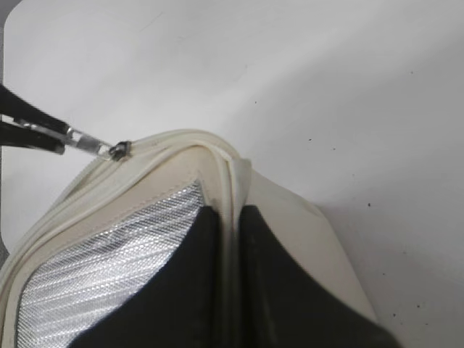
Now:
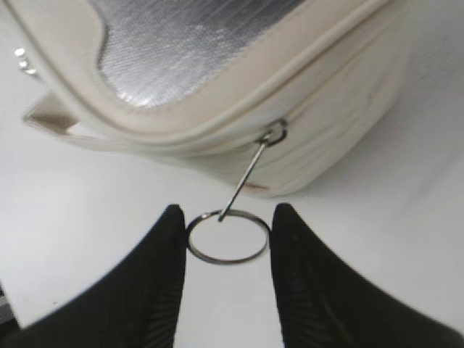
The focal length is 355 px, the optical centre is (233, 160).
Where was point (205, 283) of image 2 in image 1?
out of view
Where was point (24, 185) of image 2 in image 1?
out of view
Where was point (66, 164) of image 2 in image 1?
out of view
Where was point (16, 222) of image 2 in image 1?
out of view
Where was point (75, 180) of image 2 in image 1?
out of view
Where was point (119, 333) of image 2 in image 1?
on the gripper
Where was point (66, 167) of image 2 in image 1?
out of view
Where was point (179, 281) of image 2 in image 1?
on the gripper
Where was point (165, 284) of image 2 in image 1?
on the gripper
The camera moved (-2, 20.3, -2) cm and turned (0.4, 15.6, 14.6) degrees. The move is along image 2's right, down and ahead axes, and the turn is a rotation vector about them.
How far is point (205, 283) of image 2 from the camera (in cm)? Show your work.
Same point in image 1: out of view, so can't triangulate
Depth ≈ 21.4 cm
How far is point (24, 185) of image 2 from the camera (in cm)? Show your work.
Same point in image 1: out of view, so can't triangulate
Depth ≈ 27.1 cm
